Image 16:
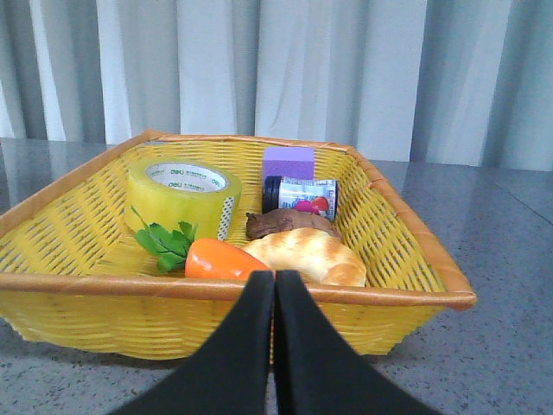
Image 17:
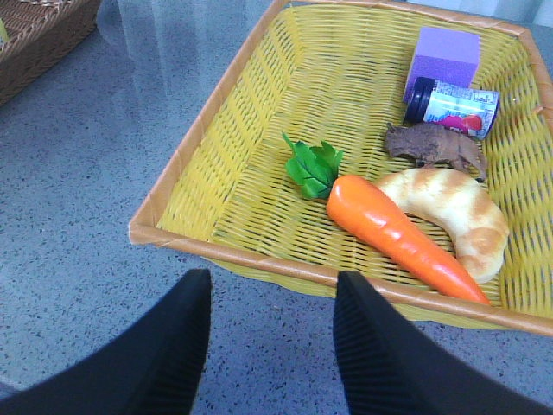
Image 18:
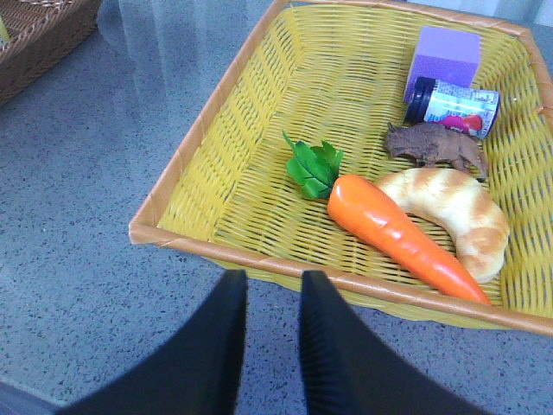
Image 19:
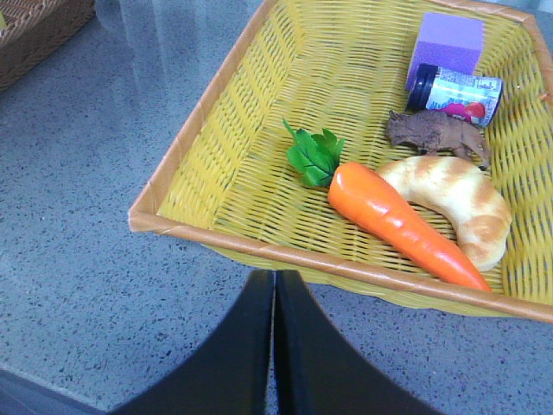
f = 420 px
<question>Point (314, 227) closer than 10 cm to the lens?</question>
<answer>no</answer>
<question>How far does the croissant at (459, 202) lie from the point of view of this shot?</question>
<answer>It's about 31.8 cm away.</answer>
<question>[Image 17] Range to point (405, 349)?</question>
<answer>Somewhere near 7.7 cm.</answer>
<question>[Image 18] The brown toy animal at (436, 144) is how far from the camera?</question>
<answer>Around 38.0 cm.</answer>
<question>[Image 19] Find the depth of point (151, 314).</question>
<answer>It's roughly 29.1 cm from the lens.</answer>
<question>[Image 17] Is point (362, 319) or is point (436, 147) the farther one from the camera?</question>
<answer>Point (436, 147) is deeper.</answer>
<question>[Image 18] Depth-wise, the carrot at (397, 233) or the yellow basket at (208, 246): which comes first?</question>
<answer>Closer: the yellow basket</answer>
